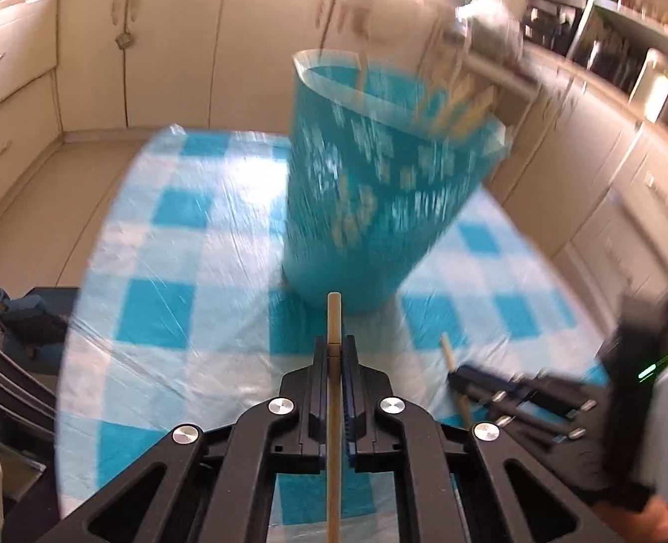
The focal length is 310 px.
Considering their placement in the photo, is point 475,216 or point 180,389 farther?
point 475,216

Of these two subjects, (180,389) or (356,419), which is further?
(180,389)

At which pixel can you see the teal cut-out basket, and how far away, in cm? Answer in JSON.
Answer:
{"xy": [370, 202], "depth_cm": 14.7}

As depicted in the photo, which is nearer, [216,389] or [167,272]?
[216,389]

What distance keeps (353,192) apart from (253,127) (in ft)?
3.648

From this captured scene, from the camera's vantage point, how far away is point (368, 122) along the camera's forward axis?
0.117 meters

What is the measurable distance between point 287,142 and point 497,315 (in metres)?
0.325

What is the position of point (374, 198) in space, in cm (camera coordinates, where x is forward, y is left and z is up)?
(14.4, -1.9, 3.5)

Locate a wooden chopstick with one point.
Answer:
[334,311]

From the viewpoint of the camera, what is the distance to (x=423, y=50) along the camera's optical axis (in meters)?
0.869

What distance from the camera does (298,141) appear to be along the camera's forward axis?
6.08 inches

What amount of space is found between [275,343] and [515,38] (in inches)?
42.10

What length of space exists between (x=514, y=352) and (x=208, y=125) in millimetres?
1215

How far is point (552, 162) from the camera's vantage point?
77.9cm

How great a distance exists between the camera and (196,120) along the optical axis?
100.8cm

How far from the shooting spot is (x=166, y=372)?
168 millimetres

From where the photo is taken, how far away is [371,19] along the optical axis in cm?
69.7

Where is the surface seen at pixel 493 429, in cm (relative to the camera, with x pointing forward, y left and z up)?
(6.4, -4.1, -4.1)

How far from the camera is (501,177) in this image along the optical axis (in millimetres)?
1034
